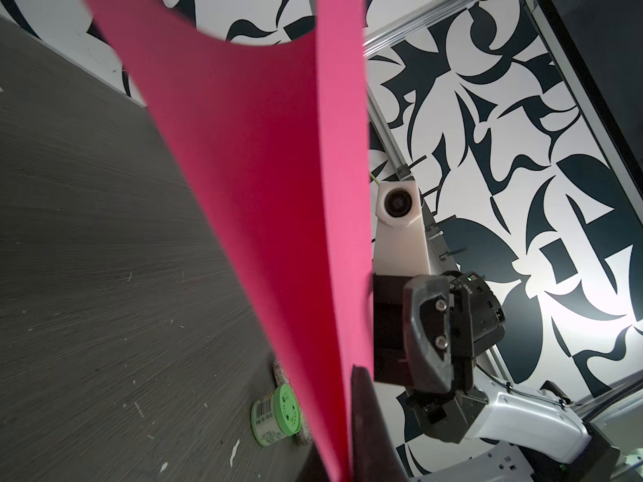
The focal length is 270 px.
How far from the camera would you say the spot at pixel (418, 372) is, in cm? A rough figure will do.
14 cm from the camera.
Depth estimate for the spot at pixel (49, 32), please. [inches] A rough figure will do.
The depth is 16 in.
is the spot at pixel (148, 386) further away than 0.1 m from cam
yes
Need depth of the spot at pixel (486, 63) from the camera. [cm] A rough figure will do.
That's 68 cm.
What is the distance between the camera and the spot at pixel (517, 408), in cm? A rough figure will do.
29 cm or so.
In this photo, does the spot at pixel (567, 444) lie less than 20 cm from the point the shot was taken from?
no
